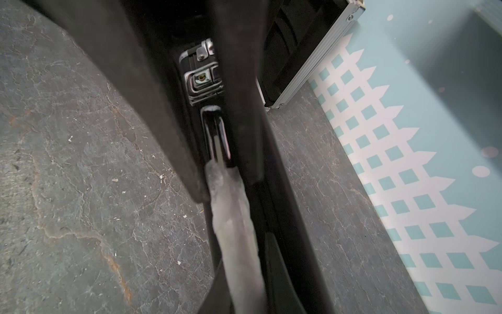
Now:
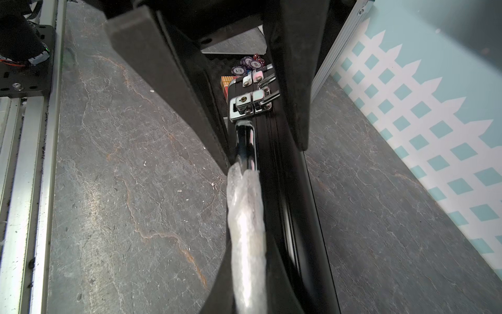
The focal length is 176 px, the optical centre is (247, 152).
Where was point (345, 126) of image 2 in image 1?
[314, 135]
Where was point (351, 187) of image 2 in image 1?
[311, 197]
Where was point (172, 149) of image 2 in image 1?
[114, 126]
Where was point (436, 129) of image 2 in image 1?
[390, 152]
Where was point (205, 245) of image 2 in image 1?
[138, 251]
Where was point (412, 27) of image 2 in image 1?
[387, 53]
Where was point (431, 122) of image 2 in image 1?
[387, 145]
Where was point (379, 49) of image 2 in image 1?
[355, 66]
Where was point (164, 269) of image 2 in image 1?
[72, 281]
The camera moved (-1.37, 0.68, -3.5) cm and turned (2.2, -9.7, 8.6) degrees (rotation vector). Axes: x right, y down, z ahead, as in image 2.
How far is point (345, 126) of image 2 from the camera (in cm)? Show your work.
Same point in image 1: (314, 135)
Lens distortion: small
With the camera's turn undone = (314, 135) rotated by (-2.2, 9.7, -8.6) degrees = (347, 128)
Parallax in x = 347 − 345 = 2 px, too small to triangulate
Estimated depth ≈ 48.2 cm
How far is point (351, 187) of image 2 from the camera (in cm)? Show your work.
Same point in image 1: (311, 197)
Lens distortion: small
With the camera's turn undone = (311, 197) rotated by (-2.2, 9.7, -8.6) degrees = (356, 195)
Parallax in y = 195 − 187 = 8 px, too small to triangulate
Estimated depth ≈ 38.2 cm
